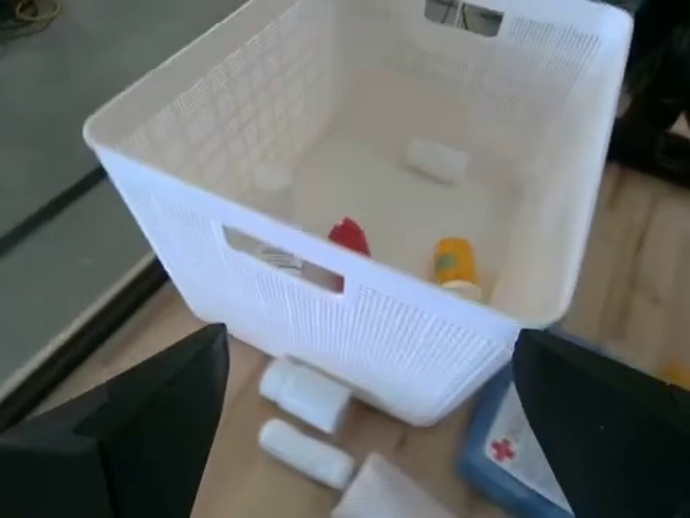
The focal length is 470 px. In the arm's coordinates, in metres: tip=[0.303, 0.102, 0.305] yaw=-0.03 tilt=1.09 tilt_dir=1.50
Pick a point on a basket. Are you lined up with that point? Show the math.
Basket: at (295, 288)
Where the gripper would land if lowered vertically: below the picture
Gap right in the picture ≈ -0.022 m
Gap up in the picture ≈ 0.122 m
Picture right, in the arm's axes = (cos(yaw), sin(yaw)) = (cos(-0.03), sin(-0.03)) = (1.000, -0.030)
Picture up, in the arm's axes = (-sin(yaw), cos(yaw)) = (0.030, 1.000)
Move = gap right · picture right + gap up · picture up = -0.022 · (1.000, -0.030) + 0.122 · (0.030, 1.000) = (-0.018, 0.123) m
New position = tip + move = (0.303, 0.102) + (-0.018, 0.123) = (0.285, 0.225) m
Length of the move = √((-0.018)² + 0.123²) = 0.124 m
Lined up (within 0.02 m)? 0.124 ≥ 0.02, so no
